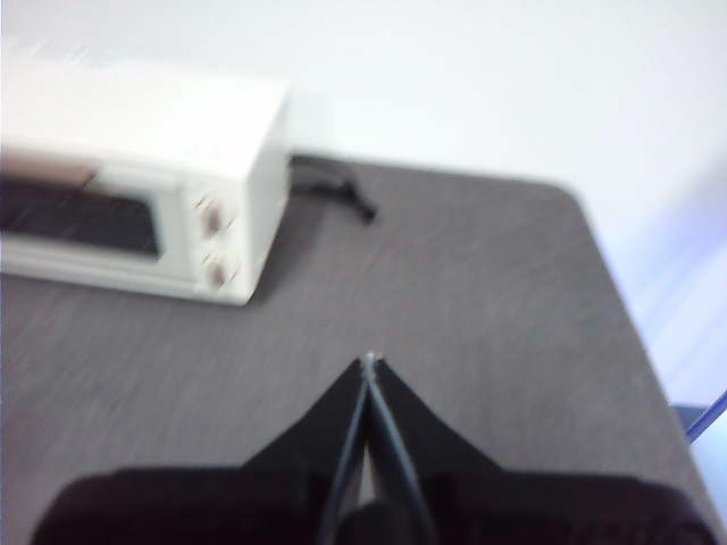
What's the distance from my viewpoint to pixel x=357, y=202, in centimeters?
Answer:
79.0
What's the depth of pixel x=402, y=74 in this frame, in centimeters?
Answer:
81.4
What's the distance to pixel x=456, y=384 from the camera position, in centimeters?
Answer:
59.8
Note to self: check how much farther pixel x=336, y=159 is from the camera than pixel x=343, y=365. Use centimeters.
Answer:
32.1
Let me check the distance from pixel x=303, y=150 to pixel x=357, y=202. Use centimeters.
Answer:
19.4
How far back from the lens is pixel x=591, y=178, in centimeters?
Answer:
93.4
